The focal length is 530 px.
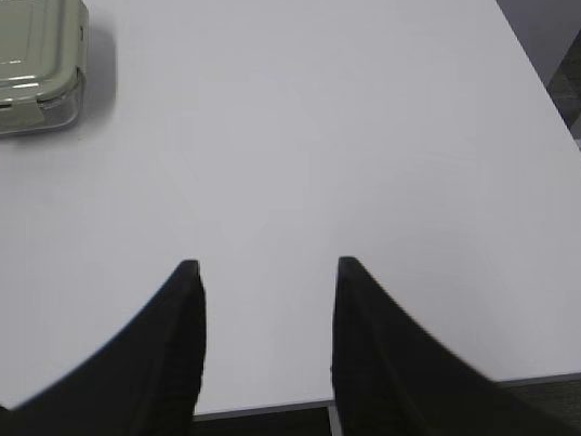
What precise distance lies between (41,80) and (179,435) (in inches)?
13.81

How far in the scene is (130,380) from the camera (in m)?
0.07

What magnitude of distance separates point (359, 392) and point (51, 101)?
0.36 m

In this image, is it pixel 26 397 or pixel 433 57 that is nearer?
pixel 26 397

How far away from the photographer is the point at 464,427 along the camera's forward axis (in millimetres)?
64

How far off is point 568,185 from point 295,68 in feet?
0.79

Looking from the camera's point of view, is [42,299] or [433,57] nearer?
[42,299]

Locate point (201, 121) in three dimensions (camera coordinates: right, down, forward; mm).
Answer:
(-74, -80, 435)

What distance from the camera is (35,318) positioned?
346mm

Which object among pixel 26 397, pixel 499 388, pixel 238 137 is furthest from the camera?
pixel 238 137

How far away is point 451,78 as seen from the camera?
1.550ft

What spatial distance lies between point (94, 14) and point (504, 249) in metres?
0.42

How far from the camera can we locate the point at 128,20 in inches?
19.53

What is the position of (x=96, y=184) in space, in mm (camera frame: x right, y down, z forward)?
(-148, -26, 400)

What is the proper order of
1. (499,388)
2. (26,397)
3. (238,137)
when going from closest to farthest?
(499,388) → (26,397) → (238,137)

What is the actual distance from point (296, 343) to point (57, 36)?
0.29 m

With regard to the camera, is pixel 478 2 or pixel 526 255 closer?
pixel 526 255

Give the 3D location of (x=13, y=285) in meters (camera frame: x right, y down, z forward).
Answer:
(-0.186, 0.045, 0.356)

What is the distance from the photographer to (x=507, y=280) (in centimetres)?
37.4

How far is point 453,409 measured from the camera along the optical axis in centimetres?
6.9

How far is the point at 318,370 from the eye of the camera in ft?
1.11

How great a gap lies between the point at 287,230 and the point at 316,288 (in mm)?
48

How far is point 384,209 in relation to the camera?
15.73 inches
